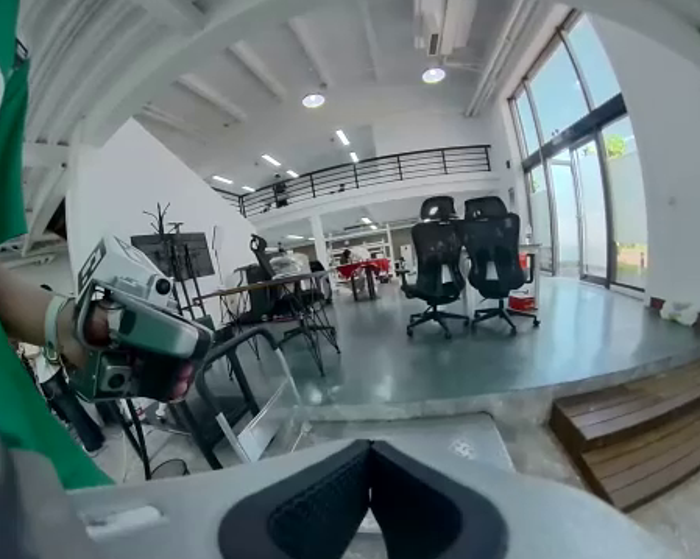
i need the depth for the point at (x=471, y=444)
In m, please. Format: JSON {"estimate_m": 0.82}
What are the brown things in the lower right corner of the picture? They are wooden steps.
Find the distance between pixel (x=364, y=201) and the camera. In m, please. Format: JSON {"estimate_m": 6.32}
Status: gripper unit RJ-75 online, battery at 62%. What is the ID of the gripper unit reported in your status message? RJ-75
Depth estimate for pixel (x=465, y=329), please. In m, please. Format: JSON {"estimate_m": 2.01}
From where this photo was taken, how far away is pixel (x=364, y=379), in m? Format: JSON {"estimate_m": 1.47}
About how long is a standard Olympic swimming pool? A standard Olympic swimming pool is 50 metres long.
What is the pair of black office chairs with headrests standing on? The shiny grey-green floor
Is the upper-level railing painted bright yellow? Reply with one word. No
